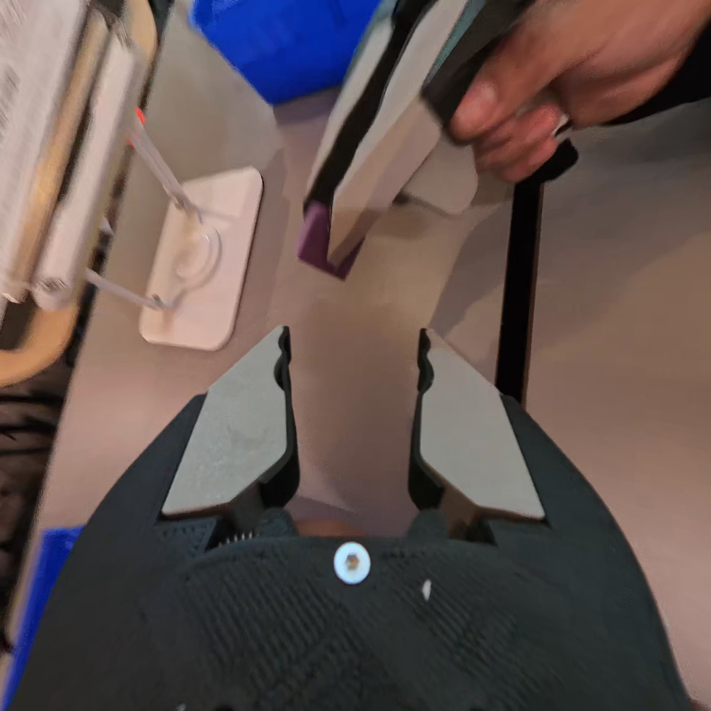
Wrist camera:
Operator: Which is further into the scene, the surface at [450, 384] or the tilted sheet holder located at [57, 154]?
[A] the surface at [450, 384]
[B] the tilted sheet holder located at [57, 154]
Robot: B
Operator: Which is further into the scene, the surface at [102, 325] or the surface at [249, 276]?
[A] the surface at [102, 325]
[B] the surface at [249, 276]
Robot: A
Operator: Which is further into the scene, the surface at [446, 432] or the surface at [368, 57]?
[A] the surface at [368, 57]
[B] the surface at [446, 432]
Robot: A
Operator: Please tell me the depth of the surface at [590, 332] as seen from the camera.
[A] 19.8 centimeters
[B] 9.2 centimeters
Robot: A
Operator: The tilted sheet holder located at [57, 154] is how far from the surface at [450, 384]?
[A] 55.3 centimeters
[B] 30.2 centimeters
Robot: B
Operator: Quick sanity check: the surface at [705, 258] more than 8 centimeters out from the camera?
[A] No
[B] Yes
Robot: B
